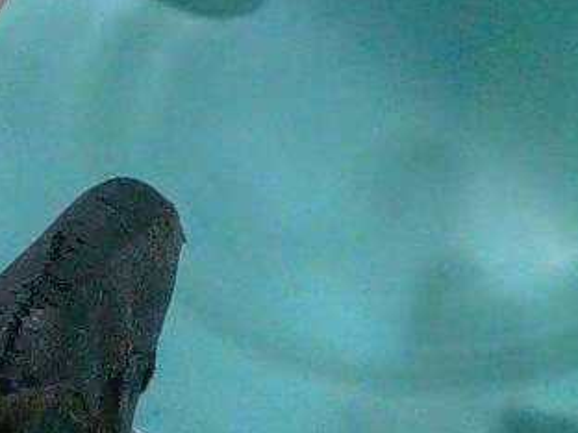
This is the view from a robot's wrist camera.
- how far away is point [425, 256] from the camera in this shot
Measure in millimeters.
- 175 millimeters
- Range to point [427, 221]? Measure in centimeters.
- 18 centimeters
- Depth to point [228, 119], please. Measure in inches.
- 8 inches
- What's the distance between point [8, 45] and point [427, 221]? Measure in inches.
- 5 inches
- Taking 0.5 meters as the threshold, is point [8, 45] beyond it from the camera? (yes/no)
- No
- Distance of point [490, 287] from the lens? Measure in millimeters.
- 167 millimeters
